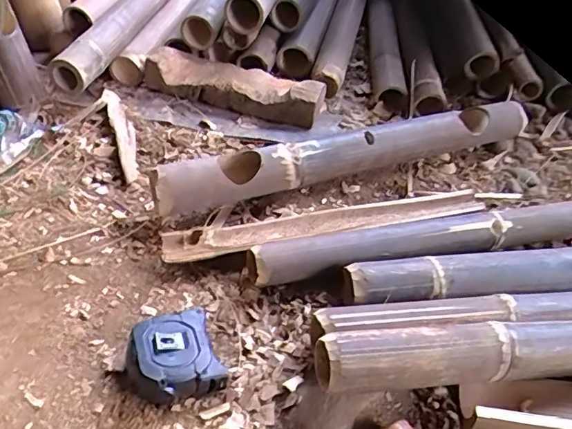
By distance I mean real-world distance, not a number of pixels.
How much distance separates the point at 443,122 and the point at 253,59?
339 millimetres

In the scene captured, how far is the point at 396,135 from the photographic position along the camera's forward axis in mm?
730

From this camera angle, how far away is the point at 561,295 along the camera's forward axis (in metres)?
0.568

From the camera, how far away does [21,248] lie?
23.70 inches

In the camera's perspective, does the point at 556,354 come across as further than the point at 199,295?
No

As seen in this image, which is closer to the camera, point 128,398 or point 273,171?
point 128,398

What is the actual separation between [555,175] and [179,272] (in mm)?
611

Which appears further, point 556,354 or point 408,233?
point 408,233

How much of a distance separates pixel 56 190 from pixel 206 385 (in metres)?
0.367

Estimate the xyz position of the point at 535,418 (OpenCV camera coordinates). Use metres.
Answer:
(0.216, 0.177, 0.441)

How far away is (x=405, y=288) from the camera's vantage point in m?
0.546

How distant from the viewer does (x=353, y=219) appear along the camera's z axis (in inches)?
25.92

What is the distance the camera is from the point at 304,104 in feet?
2.604

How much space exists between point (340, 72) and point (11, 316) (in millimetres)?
637

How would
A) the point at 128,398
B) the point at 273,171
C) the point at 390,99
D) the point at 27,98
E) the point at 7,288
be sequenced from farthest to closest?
the point at 390,99
the point at 27,98
the point at 273,171
the point at 7,288
the point at 128,398

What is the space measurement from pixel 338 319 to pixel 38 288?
0.332 m

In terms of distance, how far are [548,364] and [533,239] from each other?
234 mm

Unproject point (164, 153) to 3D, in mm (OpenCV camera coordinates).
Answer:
(-179, -90, 752)

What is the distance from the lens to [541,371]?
48.0 centimetres

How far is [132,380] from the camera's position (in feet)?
1.554

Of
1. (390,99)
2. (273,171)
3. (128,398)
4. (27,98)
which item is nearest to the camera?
(128,398)

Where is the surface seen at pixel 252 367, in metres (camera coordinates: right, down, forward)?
(-0.033, 0.151, 0.505)

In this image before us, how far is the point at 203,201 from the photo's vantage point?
65.0 centimetres
